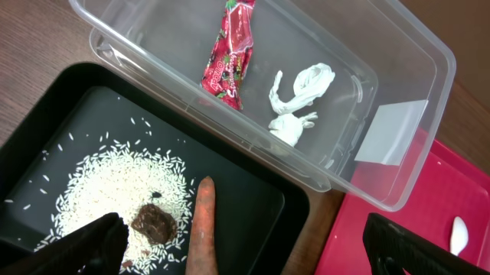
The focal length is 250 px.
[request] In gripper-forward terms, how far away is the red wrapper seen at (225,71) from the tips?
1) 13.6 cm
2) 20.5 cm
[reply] 2
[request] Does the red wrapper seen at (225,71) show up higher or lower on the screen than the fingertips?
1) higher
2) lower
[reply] 1
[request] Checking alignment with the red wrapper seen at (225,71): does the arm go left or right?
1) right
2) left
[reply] 2
